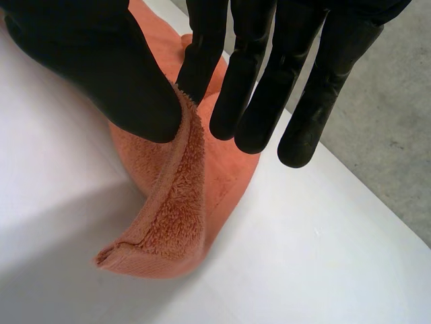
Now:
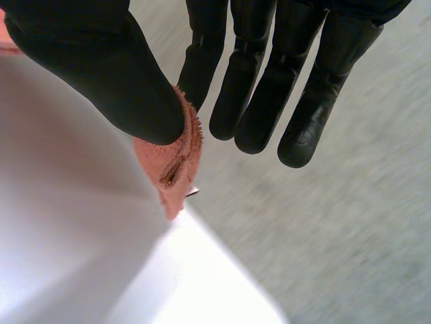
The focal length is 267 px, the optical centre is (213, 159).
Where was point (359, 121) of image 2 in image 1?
out of view
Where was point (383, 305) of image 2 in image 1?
out of view
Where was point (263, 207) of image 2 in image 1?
[382, 169]
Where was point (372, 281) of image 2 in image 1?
out of view
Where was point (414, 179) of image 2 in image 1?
out of view
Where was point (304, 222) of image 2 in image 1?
[428, 188]
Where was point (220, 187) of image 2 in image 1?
[336, 145]
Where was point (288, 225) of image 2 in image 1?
[408, 189]
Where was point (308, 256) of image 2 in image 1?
[426, 222]
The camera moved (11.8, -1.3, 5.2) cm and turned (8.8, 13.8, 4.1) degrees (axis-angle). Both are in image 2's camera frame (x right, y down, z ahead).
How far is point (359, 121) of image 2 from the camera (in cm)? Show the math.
Match in image 1: out of view, so can't triangulate
Depth ≈ 52.7 cm
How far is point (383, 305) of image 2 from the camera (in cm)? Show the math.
Match in image 1: out of view, so can't triangulate
Depth ≈ 55.9 cm
